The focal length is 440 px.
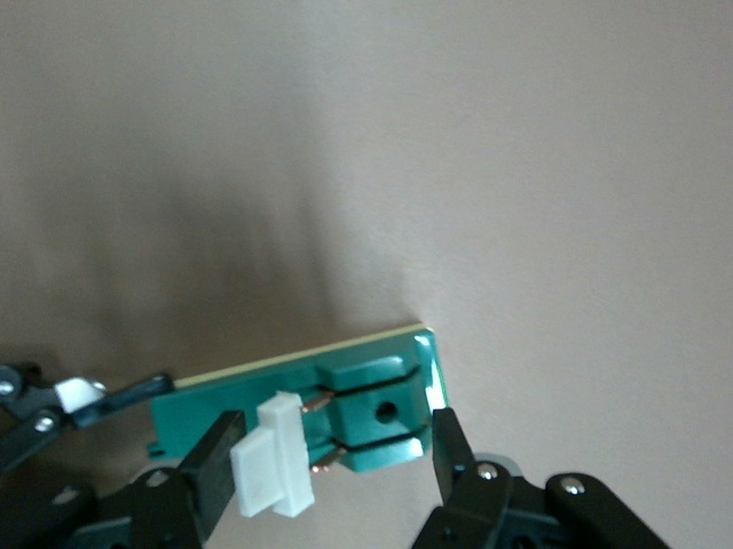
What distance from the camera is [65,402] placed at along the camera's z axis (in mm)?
168

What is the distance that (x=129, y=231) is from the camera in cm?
19.5

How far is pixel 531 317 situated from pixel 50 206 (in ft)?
0.74

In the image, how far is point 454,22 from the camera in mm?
208

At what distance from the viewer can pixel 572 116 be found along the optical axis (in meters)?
0.22

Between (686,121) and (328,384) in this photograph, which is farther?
(686,121)

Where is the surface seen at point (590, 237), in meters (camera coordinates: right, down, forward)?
(0.110, -0.020, 0.220)

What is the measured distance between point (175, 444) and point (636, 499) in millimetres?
229

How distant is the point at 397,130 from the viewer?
0.21m

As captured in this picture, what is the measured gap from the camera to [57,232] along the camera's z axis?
192 millimetres

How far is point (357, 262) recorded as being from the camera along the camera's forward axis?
0.681ft

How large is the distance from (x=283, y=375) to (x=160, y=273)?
7.5 cm

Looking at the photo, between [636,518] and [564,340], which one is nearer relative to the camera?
[636,518]

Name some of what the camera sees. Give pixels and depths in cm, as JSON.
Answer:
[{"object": "white lever", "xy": [276, 470], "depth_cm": 14.5}]

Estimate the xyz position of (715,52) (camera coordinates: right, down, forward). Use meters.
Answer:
(0.175, -0.114, 0.223)

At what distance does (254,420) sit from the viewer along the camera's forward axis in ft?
0.57

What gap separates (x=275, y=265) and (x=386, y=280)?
0.170ft

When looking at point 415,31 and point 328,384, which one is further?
point 415,31
